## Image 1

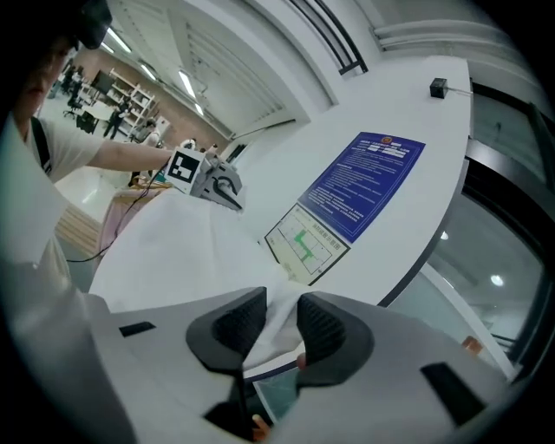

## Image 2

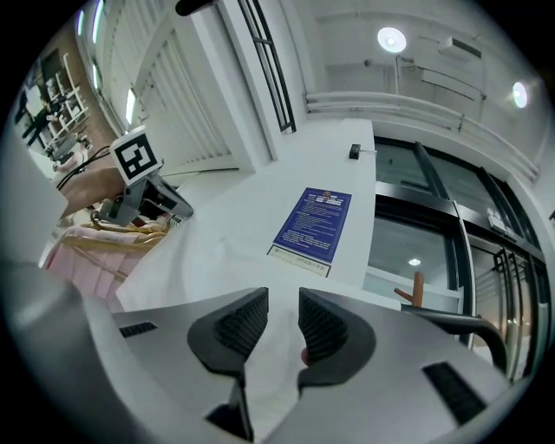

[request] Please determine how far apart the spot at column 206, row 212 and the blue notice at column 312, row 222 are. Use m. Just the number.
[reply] 0.89
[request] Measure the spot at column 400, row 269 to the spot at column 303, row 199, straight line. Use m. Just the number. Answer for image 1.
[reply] 0.41
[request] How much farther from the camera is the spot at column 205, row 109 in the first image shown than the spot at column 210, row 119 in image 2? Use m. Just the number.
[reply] 2.37
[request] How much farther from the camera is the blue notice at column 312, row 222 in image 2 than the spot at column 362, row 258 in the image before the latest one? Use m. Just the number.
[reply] 0.38
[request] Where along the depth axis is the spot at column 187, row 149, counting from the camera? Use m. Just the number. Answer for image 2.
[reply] 1.91
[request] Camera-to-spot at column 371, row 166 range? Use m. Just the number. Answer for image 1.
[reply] 0.39
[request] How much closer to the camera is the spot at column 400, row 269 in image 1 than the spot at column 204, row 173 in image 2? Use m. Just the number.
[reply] 1.56
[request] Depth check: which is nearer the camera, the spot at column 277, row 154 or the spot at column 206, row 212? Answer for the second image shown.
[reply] spot at column 206, row 212
